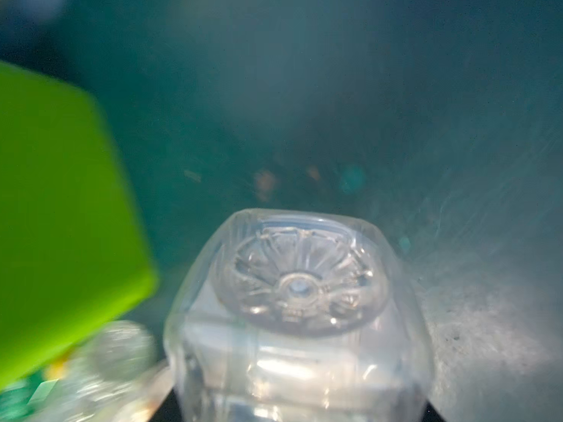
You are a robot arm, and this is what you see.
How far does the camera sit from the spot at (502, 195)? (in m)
Roughly 0.152 meters.
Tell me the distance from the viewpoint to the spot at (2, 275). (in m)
I'd estimate 0.161 meters.
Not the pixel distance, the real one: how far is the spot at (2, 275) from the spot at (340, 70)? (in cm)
I get 25.3 centimeters.
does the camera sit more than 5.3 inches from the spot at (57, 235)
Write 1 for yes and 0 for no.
1
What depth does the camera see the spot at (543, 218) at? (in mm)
About 147 millimeters from the camera.
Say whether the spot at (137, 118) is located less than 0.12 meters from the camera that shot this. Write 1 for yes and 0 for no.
0
